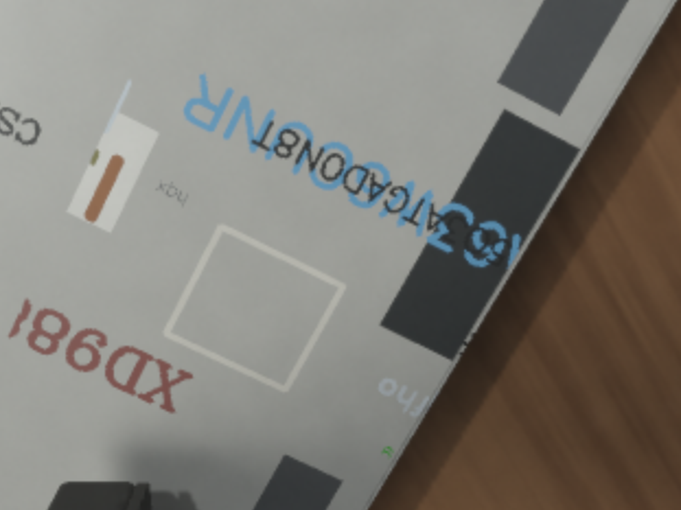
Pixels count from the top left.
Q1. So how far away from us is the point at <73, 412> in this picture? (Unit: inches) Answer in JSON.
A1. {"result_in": 6.6}

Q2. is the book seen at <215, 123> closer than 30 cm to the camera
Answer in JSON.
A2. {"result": true}

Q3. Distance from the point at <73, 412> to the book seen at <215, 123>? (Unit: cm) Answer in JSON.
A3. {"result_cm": 5.2}

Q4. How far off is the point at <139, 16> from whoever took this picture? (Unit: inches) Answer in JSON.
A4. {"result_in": 5.7}

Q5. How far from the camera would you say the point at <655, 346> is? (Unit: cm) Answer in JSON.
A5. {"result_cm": 18.2}

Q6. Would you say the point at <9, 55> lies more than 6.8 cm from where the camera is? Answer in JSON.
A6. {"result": true}

